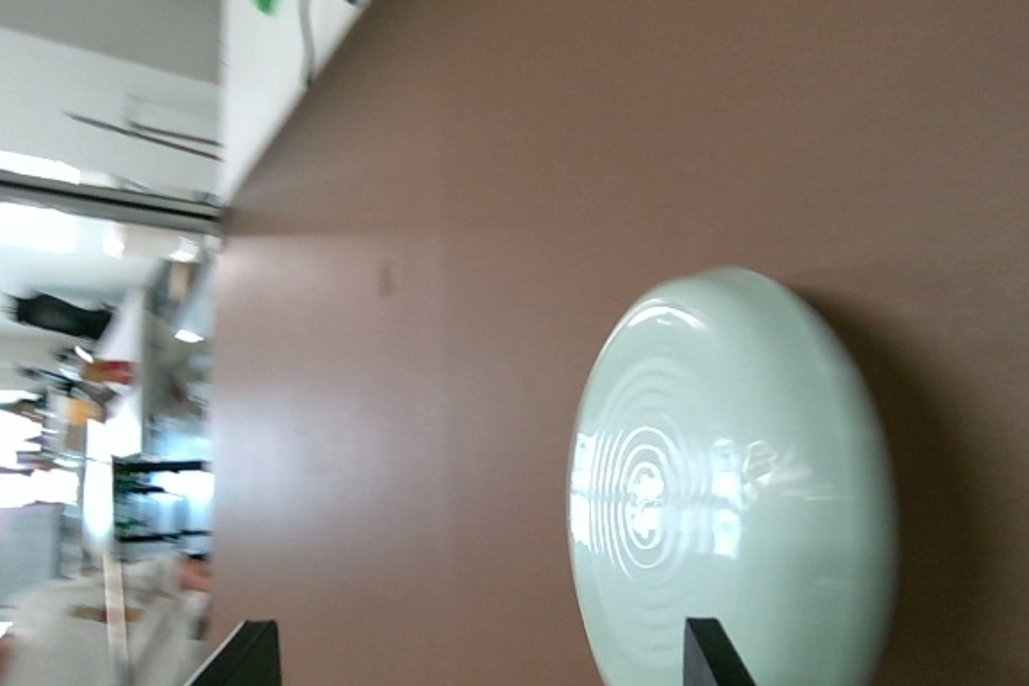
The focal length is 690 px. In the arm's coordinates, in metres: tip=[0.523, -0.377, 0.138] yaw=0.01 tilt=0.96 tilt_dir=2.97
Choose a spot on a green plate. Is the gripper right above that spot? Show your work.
Green plate: pixel (736, 506)
Spot straight below the gripper: (750, 571)
Gap right in the picture ≈ -0.006 m
Gap up in the picture ≈ 0.020 m
Picture right, in the arm's axes = (cos(yaw), sin(yaw)) = (cos(0.01), sin(0.01)) = (1.000, 0.010)
Picture up, in the arm's axes = (-sin(yaw), cos(yaw)) = (-0.010, 1.000)
Move = gap right · picture right + gap up · picture up = -0.006 · (1.000, 0.010) + 0.020 · (-0.010, 1.000) = (-0.006, 0.020) m
New position = tip + move = (0.523, -0.377) + (-0.006, 0.020) = (0.517, -0.357) m
Length of the move = √((-0.006)² + 0.020²) = 0.021 m
Lined up (within 0.02 m)? 0.021 ≥ 0.02, so no
